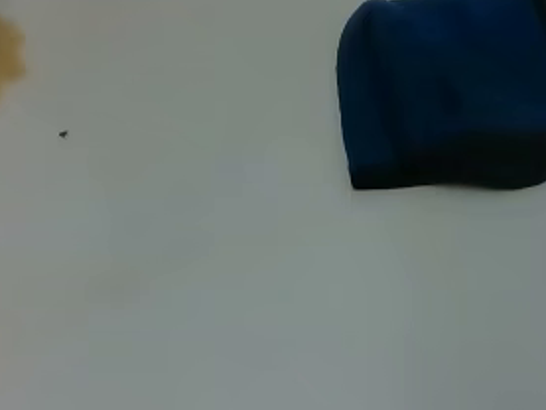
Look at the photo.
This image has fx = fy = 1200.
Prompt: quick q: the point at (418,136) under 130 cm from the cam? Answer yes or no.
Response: yes

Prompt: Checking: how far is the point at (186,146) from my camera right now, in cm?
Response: 59.8 cm

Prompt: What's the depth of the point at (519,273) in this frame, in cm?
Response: 54.8 cm

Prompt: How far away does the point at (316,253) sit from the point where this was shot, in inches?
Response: 22.0 in

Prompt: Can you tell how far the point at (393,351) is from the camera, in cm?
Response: 52.7 cm

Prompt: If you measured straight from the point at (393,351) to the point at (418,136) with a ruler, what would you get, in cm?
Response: 11.3 cm

